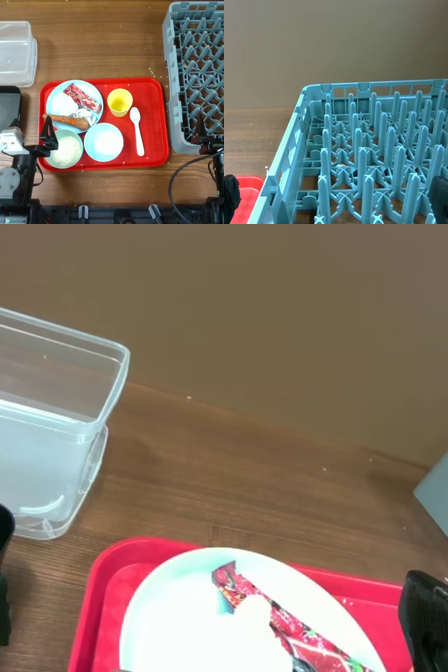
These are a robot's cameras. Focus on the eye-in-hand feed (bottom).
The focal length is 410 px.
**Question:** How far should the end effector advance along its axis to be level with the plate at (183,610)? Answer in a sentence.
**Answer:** Counting only the direction the gripper points, the plate at (183,610) is ahead of the jaw tips by 130 millimeters.

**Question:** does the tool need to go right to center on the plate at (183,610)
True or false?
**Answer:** false

